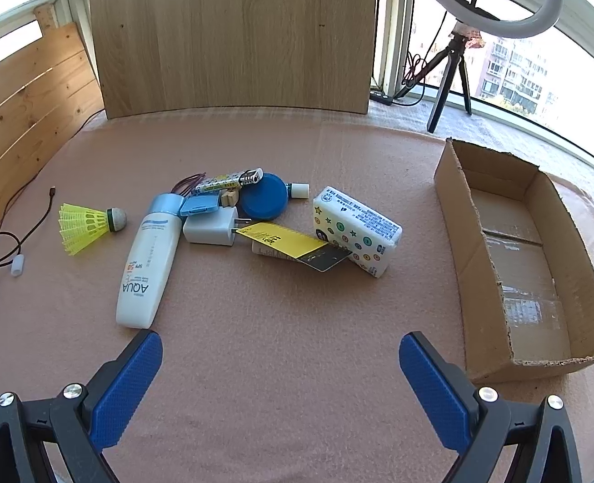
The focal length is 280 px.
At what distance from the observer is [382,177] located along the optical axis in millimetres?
329

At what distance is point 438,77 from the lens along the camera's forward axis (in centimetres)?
46.8

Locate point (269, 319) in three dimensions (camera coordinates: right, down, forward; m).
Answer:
(-0.022, 0.063, 0.219)

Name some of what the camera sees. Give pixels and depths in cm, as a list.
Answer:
- blue round case [264, 196]: 27.8 cm
- patterned tissue pack [355, 228]: 21.3 cm
- open cardboard box [518, 254]: 25.4 cm
- yellow card [282, 238]: 24.1 cm
- lighter [228, 181]: 27.2 cm
- white AQUA sunscreen bottle [148, 261]: 22.3 cm

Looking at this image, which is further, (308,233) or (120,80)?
(120,80)

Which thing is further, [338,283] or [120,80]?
[120,80]

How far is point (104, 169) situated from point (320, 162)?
0.335 meters

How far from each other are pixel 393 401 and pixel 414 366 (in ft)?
0.376

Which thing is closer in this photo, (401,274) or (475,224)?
(475,224)

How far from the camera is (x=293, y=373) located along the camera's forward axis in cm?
19.2

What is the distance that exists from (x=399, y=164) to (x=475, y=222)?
16.5 cm

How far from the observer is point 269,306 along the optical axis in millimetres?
226

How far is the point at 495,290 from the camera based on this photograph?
165mm

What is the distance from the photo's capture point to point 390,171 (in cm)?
33.7

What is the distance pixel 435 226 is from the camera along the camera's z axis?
281mm

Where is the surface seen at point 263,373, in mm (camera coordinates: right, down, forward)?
(-24, 98, 192)

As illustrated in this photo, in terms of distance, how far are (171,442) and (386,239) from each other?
0.223m

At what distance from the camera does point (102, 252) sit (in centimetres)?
25.9
